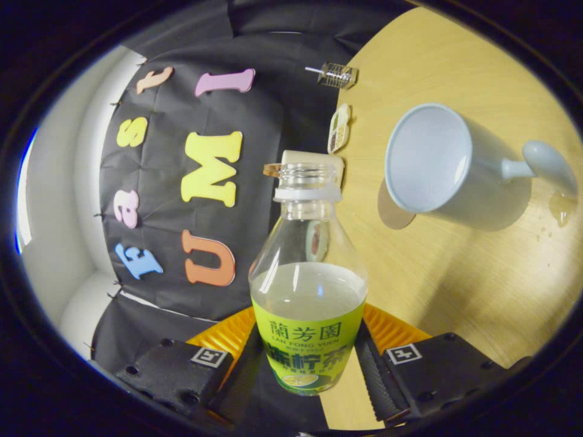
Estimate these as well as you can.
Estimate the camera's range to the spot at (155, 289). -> Roughly 95 cm.
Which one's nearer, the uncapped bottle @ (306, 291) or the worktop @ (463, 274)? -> It's the uncapped bottle.
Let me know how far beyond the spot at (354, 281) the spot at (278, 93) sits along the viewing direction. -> The gap is 55 cm.
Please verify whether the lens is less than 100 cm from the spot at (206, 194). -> Yes.
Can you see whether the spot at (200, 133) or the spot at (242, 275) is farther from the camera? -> Looks like the spot at (242, 275).
